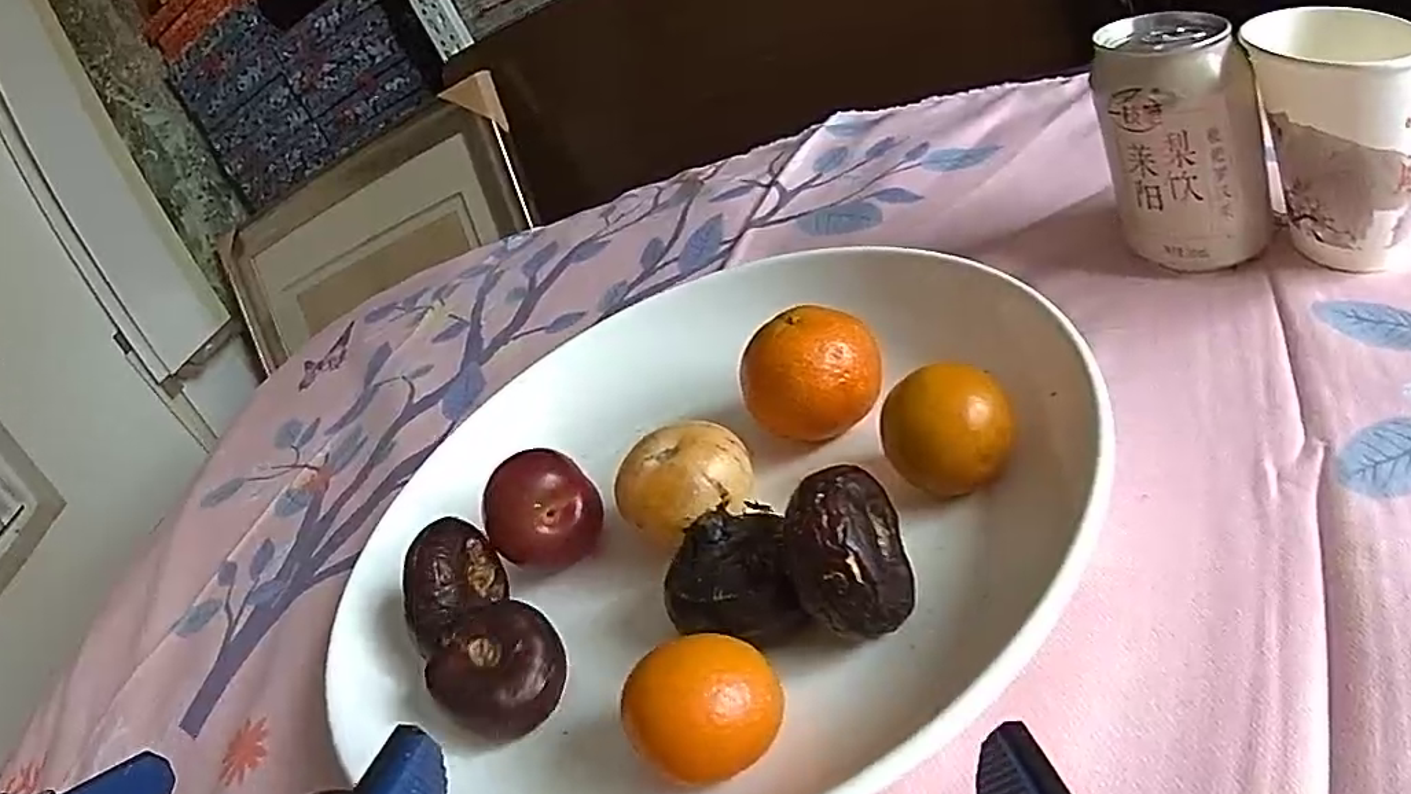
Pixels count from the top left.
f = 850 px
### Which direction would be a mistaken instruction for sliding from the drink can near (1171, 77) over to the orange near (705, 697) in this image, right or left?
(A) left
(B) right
B

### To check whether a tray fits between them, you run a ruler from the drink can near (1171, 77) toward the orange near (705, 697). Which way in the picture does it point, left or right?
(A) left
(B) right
A

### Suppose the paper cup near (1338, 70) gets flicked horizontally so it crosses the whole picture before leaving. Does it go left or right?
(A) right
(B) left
B

